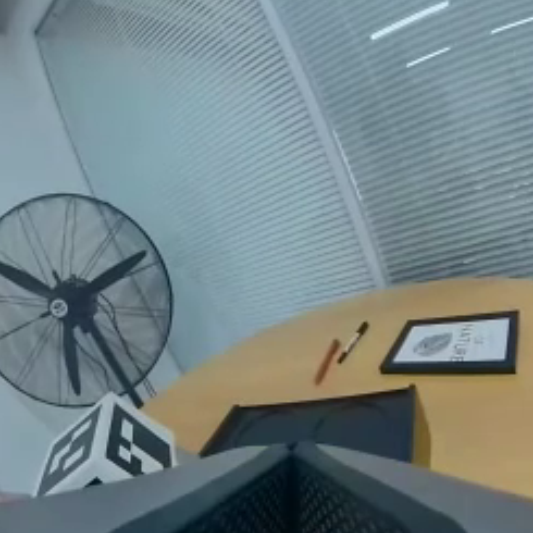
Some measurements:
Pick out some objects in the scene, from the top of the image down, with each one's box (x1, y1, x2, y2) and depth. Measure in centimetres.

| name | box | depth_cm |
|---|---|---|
| black tray | [200, 385, 429, 466] | 30.3 |
| black and white marker cube | [35, 394, 176, 496] | 15.5 |

